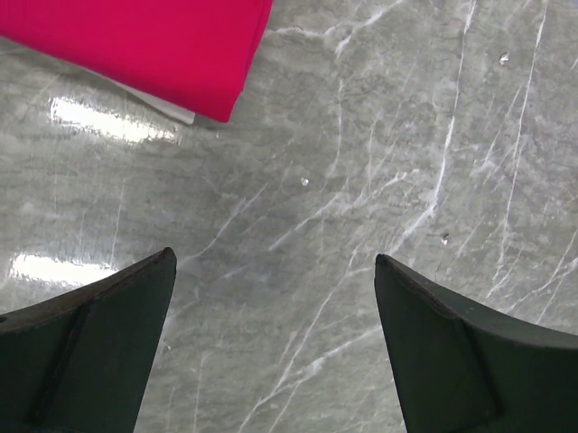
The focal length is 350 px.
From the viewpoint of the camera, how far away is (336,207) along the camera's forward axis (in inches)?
12.70

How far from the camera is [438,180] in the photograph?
0.359m

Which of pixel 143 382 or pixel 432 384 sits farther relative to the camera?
pixel 143 382

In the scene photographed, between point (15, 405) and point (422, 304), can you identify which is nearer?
point (15, 405)

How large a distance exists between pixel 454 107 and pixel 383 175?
4.13 inches

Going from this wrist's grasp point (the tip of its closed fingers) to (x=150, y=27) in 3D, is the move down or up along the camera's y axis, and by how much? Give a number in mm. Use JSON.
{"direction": "up", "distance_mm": 118}

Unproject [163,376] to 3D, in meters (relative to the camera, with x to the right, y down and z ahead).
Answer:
(-0.103, 0.132, 0.292)

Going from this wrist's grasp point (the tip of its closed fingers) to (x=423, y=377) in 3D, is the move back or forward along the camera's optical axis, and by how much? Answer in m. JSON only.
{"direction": "back", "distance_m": 0.053}

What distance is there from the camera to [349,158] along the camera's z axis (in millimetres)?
319

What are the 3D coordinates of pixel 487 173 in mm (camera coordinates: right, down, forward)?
(217, -49, 381)

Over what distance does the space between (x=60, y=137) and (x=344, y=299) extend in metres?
0.270

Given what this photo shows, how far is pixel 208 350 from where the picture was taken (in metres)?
0.302

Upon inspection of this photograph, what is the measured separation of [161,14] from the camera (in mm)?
183

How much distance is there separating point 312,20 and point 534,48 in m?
0.260

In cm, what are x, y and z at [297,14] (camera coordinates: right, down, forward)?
(0.8, -16.3, 28.0)

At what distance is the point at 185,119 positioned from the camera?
24.1 cm

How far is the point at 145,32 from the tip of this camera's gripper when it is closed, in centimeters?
13.7

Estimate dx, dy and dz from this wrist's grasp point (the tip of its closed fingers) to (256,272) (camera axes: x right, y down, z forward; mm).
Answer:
(-21, 29, 156)

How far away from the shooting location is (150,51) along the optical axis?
0.607ft

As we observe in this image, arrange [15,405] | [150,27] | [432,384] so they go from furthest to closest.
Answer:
[150,27] > [432,384] > [15,405]

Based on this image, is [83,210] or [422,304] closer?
[422,304]

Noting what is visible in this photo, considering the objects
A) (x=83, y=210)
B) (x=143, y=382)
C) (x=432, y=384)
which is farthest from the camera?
(x=83, y=210)

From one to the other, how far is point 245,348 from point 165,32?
25.2cm

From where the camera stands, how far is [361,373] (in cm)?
36.7

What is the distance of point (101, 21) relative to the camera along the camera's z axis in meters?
0.174

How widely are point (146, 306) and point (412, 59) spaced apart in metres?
0.316

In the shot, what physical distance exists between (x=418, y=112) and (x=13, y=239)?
1.139 feet
